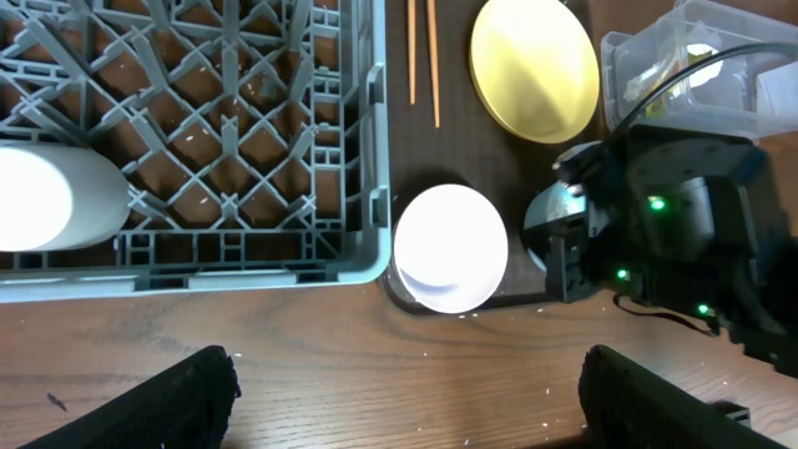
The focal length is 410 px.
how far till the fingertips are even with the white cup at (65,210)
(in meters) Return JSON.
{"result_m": 0.136}

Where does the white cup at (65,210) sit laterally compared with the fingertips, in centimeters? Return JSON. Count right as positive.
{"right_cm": -19.0}

